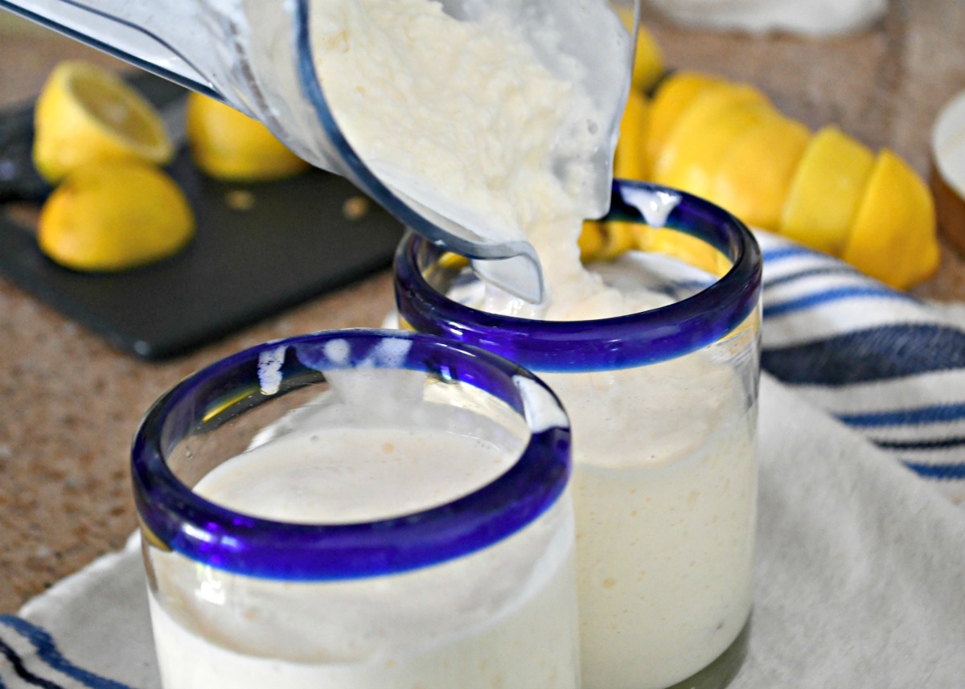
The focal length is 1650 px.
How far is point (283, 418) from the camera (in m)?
0.394
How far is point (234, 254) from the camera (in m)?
0.709
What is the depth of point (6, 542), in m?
0.520
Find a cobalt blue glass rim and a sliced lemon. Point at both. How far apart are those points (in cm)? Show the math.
Cobalt blue glass rim: pixel (339, 541), depth ≈ 33.7 cm
Sliced lemon: pixel (114, 218), depth ≈ 67.8 cm
Gap across the image ≈ 15.3 cm
Depth gap = 67.8 - 33.7 = 34.1 cm
Total distance = √(gap across the image² + depth gap²) = √(15.3² + 34.1²) = 37.4 cm
